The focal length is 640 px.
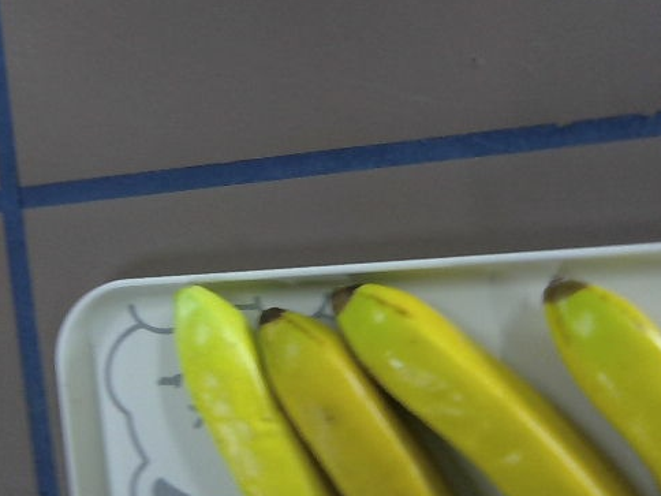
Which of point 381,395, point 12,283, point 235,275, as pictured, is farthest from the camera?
point 12,283

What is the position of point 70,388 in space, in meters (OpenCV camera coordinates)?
(-0.111, 0.060, 0.268)

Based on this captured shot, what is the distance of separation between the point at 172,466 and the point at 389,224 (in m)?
0.138

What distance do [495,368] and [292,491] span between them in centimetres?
8.6

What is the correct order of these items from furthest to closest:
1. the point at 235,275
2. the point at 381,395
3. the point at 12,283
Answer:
the point at 12,283, the point at 235,275, the point at 381,395

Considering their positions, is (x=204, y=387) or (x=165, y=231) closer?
(x=204, y=387)

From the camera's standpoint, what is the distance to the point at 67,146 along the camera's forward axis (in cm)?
27.3

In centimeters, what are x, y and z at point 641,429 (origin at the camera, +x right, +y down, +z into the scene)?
(10.2, 6.0, 21.6)

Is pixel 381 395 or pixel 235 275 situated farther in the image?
pixel 235 275

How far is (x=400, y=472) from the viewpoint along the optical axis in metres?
0.228

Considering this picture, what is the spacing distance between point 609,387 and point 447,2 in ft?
0.514

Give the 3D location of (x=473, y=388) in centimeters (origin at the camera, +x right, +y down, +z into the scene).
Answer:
(4.9, 4.9, 22.4)

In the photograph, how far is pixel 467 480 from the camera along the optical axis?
10.26 inches

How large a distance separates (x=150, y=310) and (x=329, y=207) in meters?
0.089

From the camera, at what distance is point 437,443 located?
10.17 inches

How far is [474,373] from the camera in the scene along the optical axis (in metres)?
0.225

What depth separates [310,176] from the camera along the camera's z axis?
263 mm

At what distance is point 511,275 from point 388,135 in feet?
0.242

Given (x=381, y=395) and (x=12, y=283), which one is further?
(x=12, y=283)

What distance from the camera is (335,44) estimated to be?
26.0 cm

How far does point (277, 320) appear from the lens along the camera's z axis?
0.241 m

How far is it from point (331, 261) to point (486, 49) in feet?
0.345

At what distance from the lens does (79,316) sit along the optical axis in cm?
26.4
